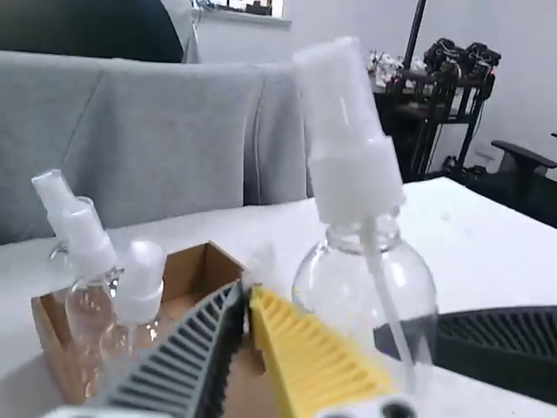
Which is farther out, the spot at <63, 163> or the spot at <492, 34>?
Answer:
spot at <492, 34>
I need to know which is nearer the camera, the spot at <10, 227> or the spot at <526, 111>.
Answer:
spot at <10, 227>
which is nearer, the spot at <168, 221> or the spot at <277, 54>
Answer:
spot at <168, 221>
What's the length of the vector from the spot at <492, 17> to the spot at <277, 54> (meters)?
Answer:
1.36
